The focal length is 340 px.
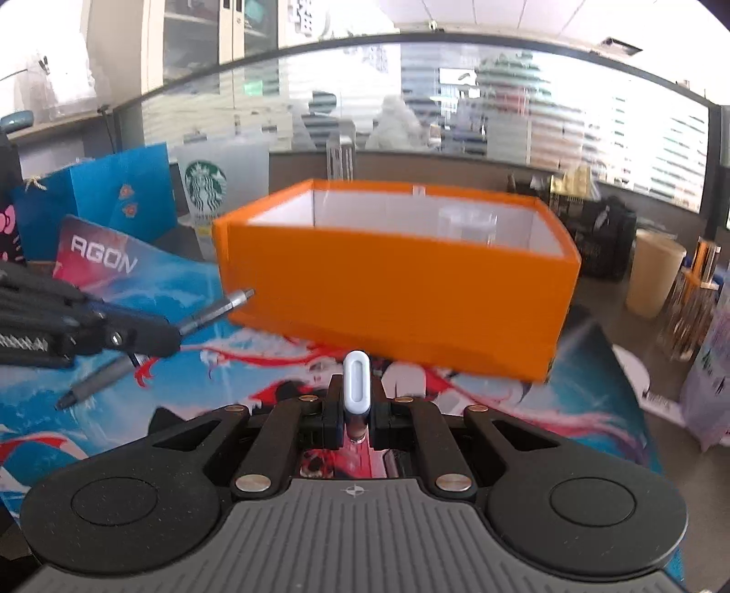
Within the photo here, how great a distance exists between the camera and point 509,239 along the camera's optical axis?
1.221 ft

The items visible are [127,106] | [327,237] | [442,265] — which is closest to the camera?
[442,265]

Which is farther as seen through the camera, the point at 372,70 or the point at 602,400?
the point at 372,70

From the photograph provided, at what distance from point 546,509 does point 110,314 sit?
0.572ft

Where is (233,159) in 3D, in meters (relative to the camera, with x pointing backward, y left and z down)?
(-0.399, 0.154, -0.187)

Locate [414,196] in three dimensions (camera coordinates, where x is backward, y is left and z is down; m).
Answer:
(-0.390, -0.076, -0.127)

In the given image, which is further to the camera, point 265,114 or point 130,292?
point 265,114

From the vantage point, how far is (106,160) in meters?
0.434

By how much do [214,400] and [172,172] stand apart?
2.445 ft

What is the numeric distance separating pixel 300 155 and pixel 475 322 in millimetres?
523

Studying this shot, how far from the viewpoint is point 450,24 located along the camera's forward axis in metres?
3.371

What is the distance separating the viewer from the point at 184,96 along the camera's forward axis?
64.6 centimetres

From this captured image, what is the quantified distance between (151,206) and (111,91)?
2.020ft

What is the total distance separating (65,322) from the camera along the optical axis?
10.1 centimetres

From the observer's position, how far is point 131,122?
0.750 metres

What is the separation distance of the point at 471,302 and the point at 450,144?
1.313 ft

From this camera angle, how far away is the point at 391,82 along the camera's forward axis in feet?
1.613

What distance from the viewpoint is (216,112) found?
640 millimetres

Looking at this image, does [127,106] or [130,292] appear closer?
[130,292]

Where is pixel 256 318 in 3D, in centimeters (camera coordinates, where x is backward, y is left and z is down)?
(-30.0, 8.6, 1.4)

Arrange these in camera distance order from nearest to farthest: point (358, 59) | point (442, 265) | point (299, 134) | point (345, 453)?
point (345, 453) < point (442, 265) < point (358, 59) < point (299, 134)

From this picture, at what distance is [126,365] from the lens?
153mm

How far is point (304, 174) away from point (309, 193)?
23.3 cm
